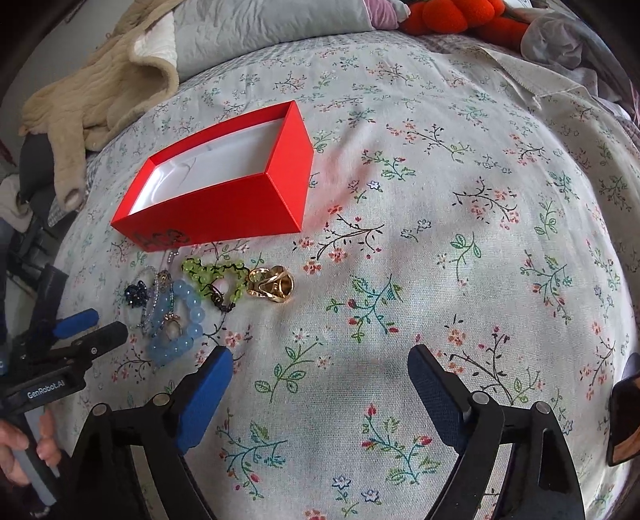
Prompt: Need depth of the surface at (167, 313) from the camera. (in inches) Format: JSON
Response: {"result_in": 6.8}

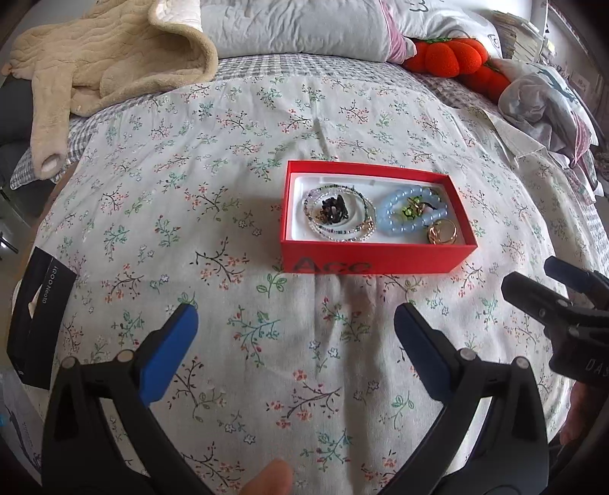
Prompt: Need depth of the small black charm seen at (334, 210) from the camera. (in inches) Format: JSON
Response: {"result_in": 8.0}

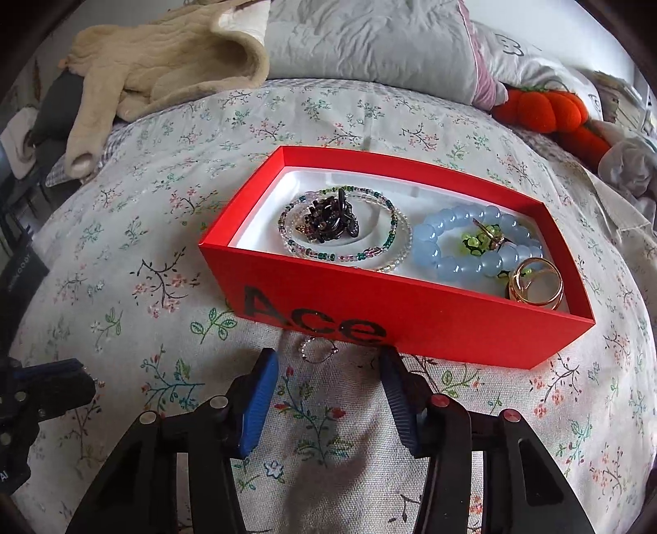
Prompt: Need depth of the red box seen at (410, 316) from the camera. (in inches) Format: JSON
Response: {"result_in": 3.7}

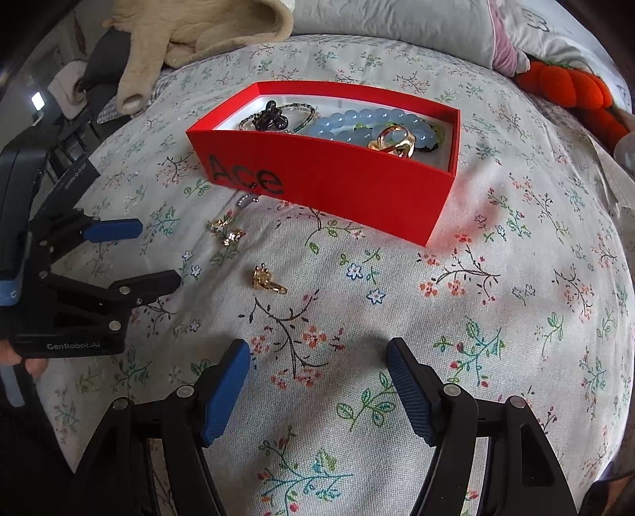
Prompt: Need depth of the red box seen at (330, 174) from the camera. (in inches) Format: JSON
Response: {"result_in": 4.9}

